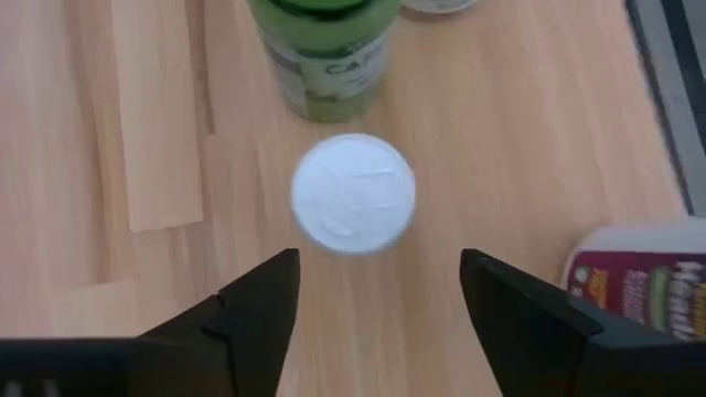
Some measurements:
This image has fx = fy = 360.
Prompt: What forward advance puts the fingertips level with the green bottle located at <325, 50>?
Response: 1.6 cm

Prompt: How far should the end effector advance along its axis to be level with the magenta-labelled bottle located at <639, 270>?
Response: 1.2 cm

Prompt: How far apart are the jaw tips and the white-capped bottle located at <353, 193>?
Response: 2.7 cm

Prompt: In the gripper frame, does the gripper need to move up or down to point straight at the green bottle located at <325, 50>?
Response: Up

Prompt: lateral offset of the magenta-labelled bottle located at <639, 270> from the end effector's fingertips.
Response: 9.1 cm to the right

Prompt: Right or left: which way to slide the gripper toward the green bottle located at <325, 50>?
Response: Left

